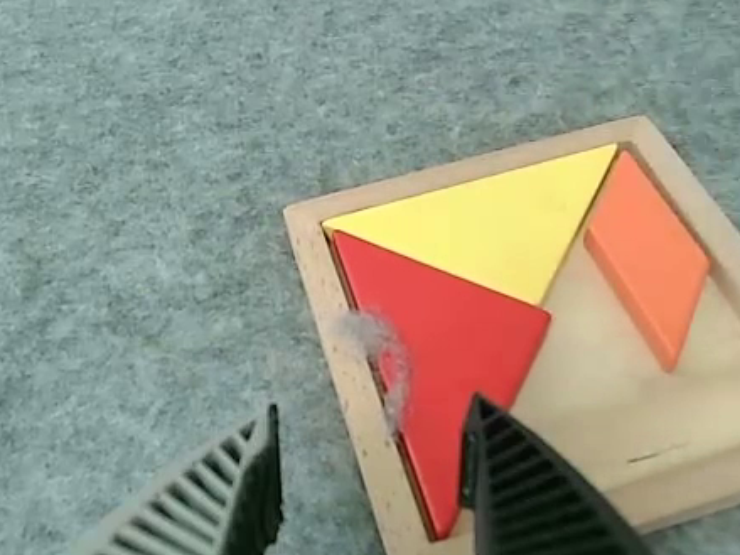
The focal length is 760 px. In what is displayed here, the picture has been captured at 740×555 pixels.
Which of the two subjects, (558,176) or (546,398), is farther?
(558,176)

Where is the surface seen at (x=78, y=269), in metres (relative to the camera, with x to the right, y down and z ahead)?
(-0.092, -0.003, 0.239)

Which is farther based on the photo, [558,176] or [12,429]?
[558,176]

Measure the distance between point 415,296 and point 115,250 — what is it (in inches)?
3.91

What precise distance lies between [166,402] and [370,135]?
0.115 m

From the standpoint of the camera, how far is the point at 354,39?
295 mm

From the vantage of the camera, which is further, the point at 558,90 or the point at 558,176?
the point at 558,90

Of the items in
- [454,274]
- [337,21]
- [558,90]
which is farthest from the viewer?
[337,21]

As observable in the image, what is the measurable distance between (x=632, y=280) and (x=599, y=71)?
9.8 cm

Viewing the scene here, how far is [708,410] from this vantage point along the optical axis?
0.634 ft

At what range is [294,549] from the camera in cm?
18.3

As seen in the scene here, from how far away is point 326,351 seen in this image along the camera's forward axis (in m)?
0.205

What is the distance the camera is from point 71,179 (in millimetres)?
263

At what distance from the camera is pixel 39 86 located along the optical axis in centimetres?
29.3

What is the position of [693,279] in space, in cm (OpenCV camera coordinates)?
(8.9, 0.1, 21.0)

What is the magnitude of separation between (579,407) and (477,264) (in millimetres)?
49

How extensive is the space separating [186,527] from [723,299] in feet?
0.554

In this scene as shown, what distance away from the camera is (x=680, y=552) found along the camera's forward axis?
17.7 cm

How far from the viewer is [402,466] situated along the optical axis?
18.4 centimetres

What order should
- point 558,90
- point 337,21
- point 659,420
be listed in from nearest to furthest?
point 659,420 → point 558,90 → point 337,21

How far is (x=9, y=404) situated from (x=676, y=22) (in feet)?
0.858

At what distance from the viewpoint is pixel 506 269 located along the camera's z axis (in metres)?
0.215

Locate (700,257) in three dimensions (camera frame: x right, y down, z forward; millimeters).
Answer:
(92, -6, 215)
